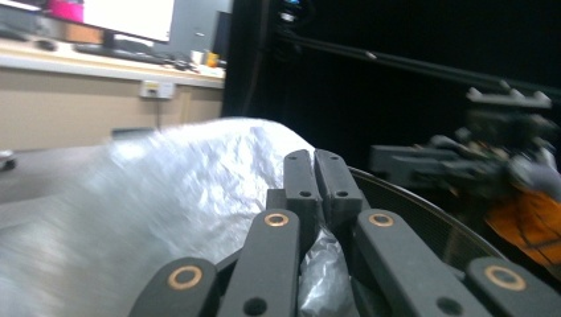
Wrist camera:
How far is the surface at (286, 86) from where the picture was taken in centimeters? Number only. 159.4
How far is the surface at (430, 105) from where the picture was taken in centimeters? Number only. 111.5
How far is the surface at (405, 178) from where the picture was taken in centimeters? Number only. 24.3
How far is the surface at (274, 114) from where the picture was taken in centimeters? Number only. 165.3
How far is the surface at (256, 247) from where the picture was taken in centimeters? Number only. 6.4
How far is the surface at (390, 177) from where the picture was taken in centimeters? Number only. 25.5
